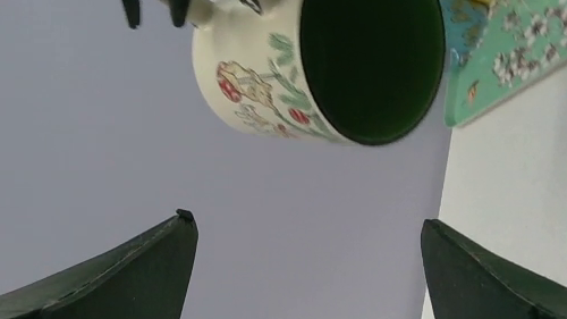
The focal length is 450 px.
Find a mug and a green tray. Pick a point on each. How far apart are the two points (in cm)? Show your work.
Mug: at (324, 50), depth ≈ 27.4 cm
Green tray: at (561, 2), depth ≈ 54.7 cm
Gap in the image plane ≈ 32.6 cm
Depth gap = 54.7 - 27.4 = 27.3 cm
Distance = √(gap in the image plane² + depth gap²) = √(32.6² + 27.3²) = 42.5 cm
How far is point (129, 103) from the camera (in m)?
0.674
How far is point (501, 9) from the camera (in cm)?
69.4
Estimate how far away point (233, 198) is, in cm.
69.8
